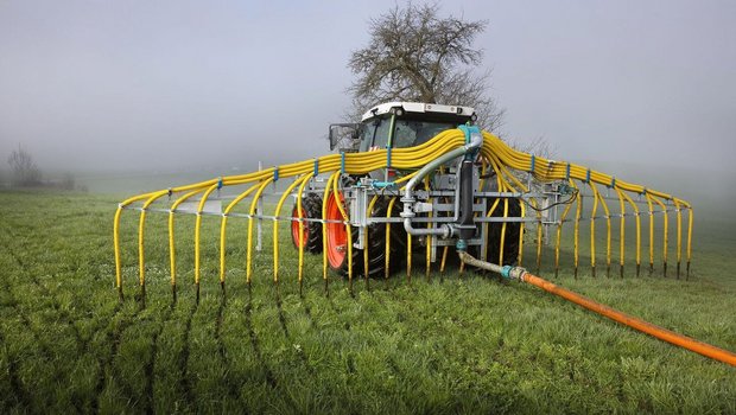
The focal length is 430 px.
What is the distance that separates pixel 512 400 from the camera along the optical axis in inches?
110

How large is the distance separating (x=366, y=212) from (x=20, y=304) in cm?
372

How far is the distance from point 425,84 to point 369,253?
10669 mm

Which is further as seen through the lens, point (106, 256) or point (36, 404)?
point (106, 256)

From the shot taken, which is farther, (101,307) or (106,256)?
(106,256)

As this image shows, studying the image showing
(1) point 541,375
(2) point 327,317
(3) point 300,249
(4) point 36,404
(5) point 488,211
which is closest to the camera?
(4) point 36,404

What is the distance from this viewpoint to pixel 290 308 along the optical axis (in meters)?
4.44

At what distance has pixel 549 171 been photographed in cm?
646

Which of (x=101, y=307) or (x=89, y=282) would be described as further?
(x=89, y=282)

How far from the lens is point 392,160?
546cm

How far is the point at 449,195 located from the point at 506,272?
4.37ft

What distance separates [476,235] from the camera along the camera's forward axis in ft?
19.4

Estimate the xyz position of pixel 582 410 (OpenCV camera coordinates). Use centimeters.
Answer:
(135, 128, 273)

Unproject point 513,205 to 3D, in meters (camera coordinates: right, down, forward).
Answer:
(2.17, -0.03, 6.46)

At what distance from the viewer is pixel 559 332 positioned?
3.81m

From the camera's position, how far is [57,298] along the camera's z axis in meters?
4.55

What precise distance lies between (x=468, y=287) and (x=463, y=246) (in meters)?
0.54

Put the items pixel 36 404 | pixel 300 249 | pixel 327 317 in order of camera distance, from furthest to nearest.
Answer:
pixel 300 249 → pixel 327 317 → pixel 36 404

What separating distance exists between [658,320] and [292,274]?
4.35 meters

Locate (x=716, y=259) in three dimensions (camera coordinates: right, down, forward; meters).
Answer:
(10.98, 1.63, 13.65)

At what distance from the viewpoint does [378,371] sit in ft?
10.0

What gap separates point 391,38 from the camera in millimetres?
15125

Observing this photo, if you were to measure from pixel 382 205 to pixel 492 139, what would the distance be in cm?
165
